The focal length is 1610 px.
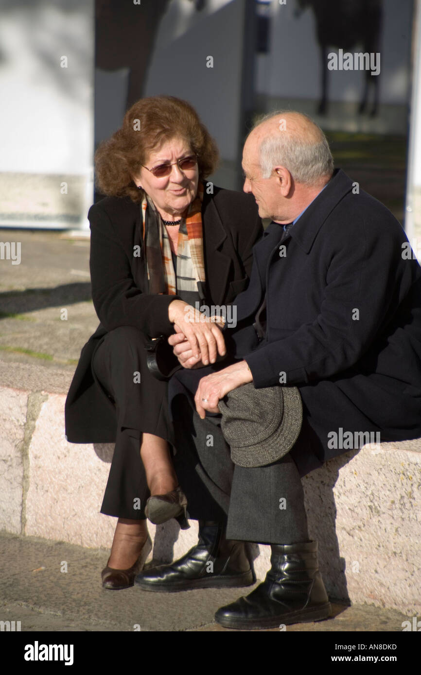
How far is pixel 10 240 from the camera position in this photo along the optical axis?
57.4ft

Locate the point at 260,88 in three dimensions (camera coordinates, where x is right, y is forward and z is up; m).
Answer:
(0.63, 20.14, 3.12)

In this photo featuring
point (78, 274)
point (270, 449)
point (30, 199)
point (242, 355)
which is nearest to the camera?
point (270, 449)

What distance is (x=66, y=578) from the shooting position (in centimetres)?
561

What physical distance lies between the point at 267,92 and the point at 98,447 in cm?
1472

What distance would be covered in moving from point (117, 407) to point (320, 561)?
0.85 meters

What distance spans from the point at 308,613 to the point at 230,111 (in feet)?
50.5

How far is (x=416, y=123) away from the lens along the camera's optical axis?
1622 cm

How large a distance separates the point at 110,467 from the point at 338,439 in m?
1.28

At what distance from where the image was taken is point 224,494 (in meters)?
5.45

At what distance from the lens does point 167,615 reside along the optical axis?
5.01 metres

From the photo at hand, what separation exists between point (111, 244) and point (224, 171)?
47.5ft

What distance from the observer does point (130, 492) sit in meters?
5.39

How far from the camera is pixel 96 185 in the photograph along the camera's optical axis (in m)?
6.41

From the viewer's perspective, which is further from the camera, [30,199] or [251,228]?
[30,199]

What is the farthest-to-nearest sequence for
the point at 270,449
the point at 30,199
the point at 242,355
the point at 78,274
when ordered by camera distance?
1. the point at 30,199
2. the point at 78,274
3. the point at 242,355
4. the point at 270,449

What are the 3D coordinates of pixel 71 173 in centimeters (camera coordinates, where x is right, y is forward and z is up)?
(-156, 1805, 184)

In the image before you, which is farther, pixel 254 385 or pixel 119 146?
pixel 119 146

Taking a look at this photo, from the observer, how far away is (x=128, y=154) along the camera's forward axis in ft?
19.5

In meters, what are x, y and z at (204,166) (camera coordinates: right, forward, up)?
(-0.02, 6.29, 0.67)

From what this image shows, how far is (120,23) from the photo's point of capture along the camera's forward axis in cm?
1775

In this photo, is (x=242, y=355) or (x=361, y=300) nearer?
(x=361, y=300)
